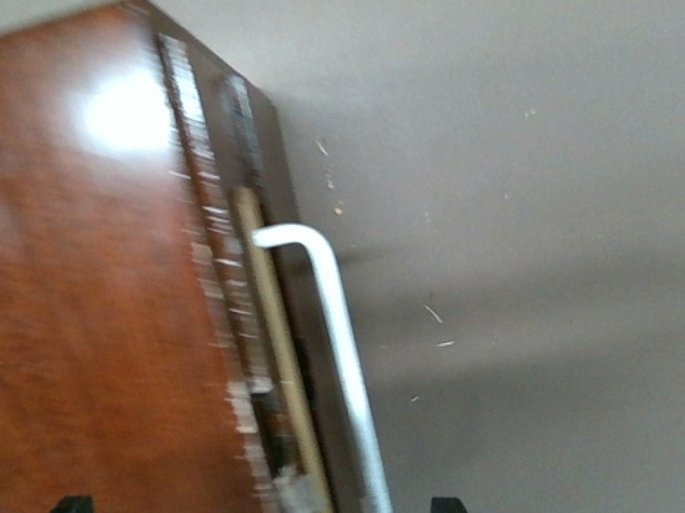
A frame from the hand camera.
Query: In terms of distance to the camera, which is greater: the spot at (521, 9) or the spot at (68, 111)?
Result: The spot at (521, 9).
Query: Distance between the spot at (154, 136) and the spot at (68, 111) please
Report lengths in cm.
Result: 3.2 centimetres.
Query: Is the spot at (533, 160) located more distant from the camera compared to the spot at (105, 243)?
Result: Yes.
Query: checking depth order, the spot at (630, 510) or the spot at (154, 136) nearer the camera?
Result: The spot at (154, 136).
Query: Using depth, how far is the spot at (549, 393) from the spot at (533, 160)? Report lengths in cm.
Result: 16.8 centimetres.
